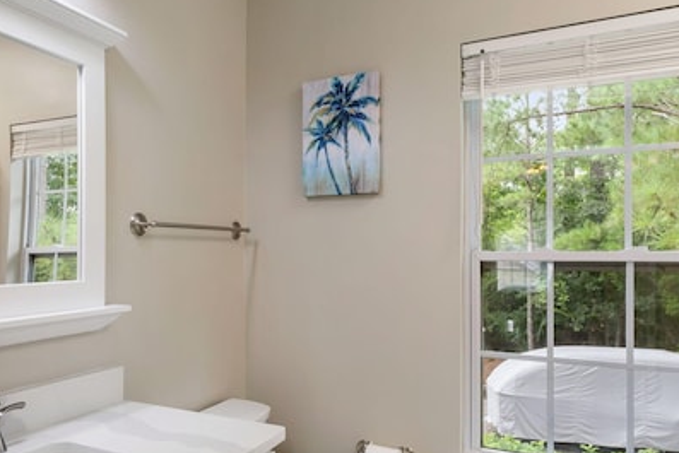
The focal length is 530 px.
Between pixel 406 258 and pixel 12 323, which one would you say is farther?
pixel 406 258

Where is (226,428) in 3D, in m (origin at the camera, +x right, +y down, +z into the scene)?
(-0.28, 0.49, 1.24)

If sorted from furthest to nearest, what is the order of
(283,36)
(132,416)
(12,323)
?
(283,36)
(132,416)
(12,323)

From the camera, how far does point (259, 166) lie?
2.23 metres

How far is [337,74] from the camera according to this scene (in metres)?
2.12

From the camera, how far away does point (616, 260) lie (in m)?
1.86

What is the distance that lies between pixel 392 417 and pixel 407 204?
80cm

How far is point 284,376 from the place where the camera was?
2.14 metres

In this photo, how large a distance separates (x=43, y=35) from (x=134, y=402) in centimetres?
104

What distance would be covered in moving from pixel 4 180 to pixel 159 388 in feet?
2.80

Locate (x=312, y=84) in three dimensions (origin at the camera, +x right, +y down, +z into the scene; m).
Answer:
(-0.12, -0.55, 2.12)

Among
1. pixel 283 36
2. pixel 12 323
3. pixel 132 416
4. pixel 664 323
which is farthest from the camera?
pixel 283 36

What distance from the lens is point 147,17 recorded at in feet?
5.57

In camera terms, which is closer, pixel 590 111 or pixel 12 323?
pixel 12 323

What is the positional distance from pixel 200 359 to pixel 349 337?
58cm

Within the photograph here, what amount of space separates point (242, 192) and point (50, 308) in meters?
1.08

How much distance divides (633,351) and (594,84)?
0.87 metres

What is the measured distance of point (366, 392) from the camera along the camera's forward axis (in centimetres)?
201

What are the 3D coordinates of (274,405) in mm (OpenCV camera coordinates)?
(-275, 750, 2145)

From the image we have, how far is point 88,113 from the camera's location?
1.41 metres

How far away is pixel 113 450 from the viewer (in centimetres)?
108

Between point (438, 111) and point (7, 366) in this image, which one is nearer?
point (7, 366)

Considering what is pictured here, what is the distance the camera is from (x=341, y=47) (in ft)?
6.98
